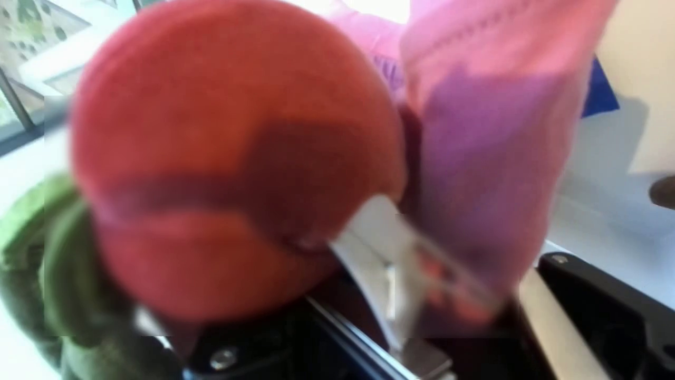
**The point at (636, 107): less than 70 centimeters from camera? (Y/N)**
Y

**Is the point at (656, 61) at less than 80 centimeters from the camera? (Y/N)**
Y

**Between the point at (646, 255) and the point at (628, 54), what's closest to the camera?**
point at (628, 54)

**how far away is the point at (646, 128) from the camera in this shot
Measure in centimetres. Number only.**
42.6

**Tell me the distance from the viewpoint to the point at (618, 86). Measure in centimetres. Number only.**
41.6

**Distance from the point at (656, 61) to the point at (646, 255), in centimetres? Number only.**
25.5

**What is the distance between the camera and the point at (637, 172), in centimetres? Number only.**
45.7

**Straight-line distance, the point at (636, 107) to the point at (628, 54), in centimetres? Number only.**
6.1

